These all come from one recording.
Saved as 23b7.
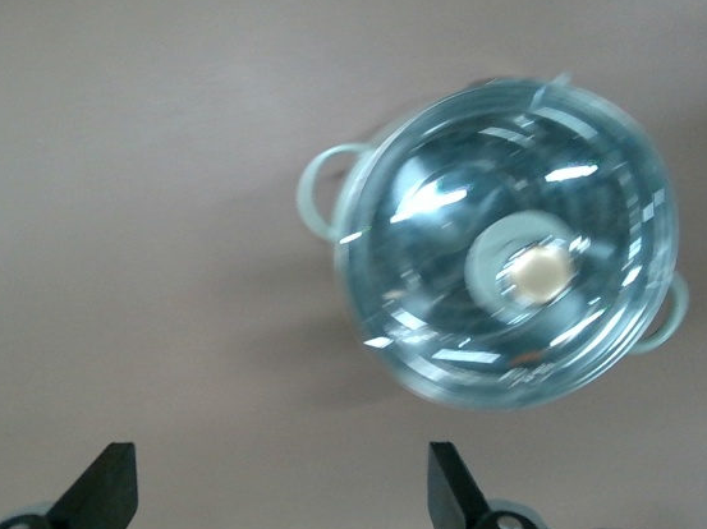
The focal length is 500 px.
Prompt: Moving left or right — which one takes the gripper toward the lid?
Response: right

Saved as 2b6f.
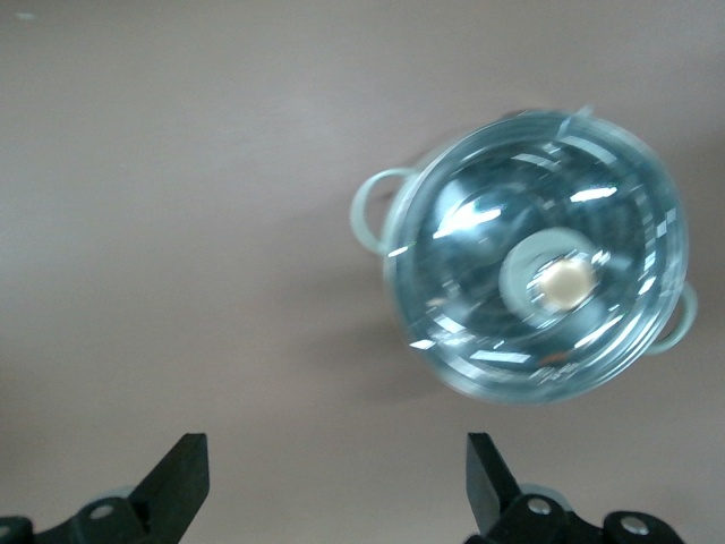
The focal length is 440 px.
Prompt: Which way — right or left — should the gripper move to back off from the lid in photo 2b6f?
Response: left

